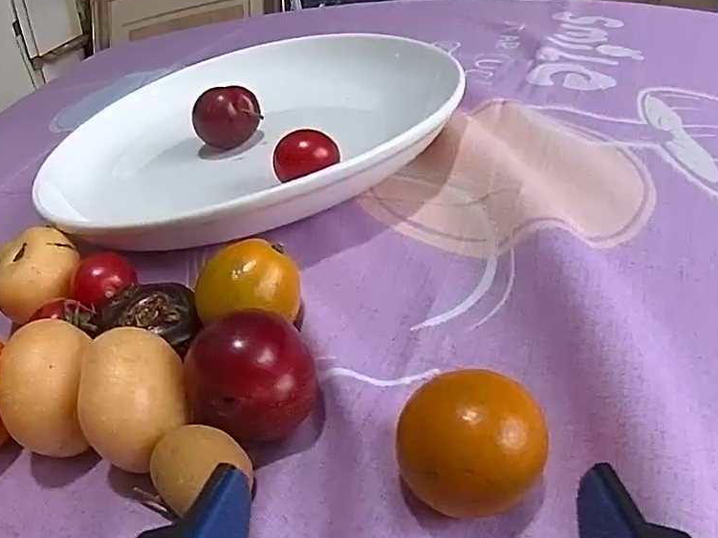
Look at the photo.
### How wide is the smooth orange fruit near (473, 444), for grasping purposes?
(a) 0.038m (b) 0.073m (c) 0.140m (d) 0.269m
(a) 0.038m

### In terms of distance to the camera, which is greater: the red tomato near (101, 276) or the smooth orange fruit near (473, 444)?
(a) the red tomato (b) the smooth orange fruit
(a) the red tomato

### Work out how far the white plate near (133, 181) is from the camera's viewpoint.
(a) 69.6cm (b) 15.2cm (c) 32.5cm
(c) 32.5cm

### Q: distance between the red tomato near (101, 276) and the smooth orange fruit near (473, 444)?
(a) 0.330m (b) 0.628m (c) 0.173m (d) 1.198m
(c) 0.173m

